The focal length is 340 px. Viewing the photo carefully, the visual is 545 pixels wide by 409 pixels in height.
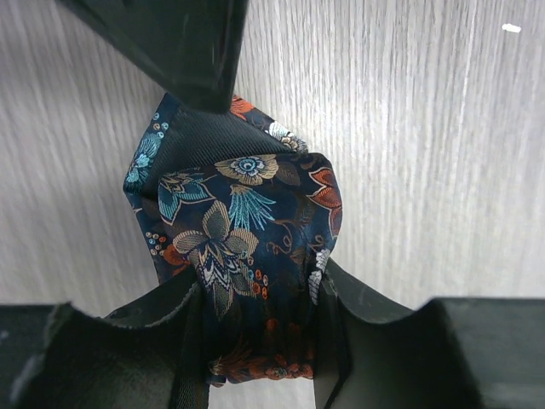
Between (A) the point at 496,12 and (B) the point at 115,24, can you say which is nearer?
(B) the point at 115,24

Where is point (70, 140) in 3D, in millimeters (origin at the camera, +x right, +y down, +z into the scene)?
(-85, -28, 138)

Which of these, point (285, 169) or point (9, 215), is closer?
point (285, 169)

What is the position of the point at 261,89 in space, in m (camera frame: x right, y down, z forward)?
(-0.005, -0.049, 0.142)

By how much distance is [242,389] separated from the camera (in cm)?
18.7

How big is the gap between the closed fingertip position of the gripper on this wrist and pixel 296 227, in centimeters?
4.8

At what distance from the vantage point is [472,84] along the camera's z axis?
152 mm

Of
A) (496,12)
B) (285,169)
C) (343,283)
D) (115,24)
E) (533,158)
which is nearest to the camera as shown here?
(115,24)

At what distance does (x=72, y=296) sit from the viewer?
15.9 centimetres

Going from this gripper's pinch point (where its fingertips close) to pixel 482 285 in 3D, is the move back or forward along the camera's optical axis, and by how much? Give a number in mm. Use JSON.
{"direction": "forward", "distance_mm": 37}

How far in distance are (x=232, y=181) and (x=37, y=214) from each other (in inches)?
3.78

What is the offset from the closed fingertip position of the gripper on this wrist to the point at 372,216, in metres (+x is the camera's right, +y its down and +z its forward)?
(0.052, -0.013, 0.016)

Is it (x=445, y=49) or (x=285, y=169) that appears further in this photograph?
(x=445, y=49)

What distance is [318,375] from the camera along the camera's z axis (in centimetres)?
9.9

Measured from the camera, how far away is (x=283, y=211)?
105 mm

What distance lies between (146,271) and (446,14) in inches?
6.98

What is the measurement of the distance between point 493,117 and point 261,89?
4.39 inches

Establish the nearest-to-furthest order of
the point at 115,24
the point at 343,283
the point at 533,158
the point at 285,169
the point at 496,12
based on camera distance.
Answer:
1. the point at 115,24
2. the point at 343,283
3. the point at 285,169
4. the point at 496,12
5. the point at 533,158

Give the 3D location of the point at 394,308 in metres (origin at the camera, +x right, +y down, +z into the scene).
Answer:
(0.027, 0.023, 0.075)

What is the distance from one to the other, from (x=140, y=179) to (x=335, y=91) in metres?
0.090

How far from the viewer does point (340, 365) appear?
7.1cm

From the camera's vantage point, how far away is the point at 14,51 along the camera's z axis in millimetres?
127

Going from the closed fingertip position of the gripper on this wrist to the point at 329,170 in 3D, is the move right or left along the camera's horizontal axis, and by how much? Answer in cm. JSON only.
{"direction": "right", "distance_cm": 2.4}

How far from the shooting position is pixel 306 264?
10.2cm

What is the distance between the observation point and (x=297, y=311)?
101 millimetres

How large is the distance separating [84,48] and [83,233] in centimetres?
7.8

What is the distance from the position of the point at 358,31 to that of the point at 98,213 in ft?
0.453
